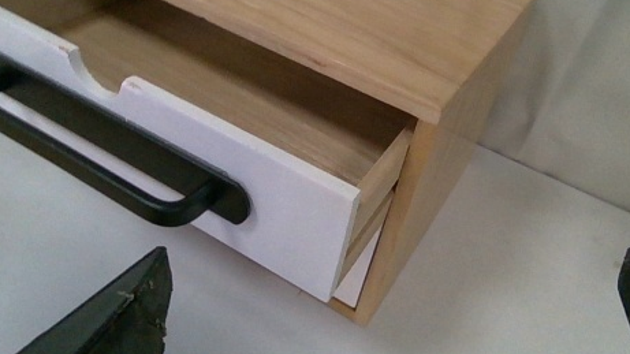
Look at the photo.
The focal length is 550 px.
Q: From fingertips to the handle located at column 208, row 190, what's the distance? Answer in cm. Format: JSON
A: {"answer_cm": 19.0}
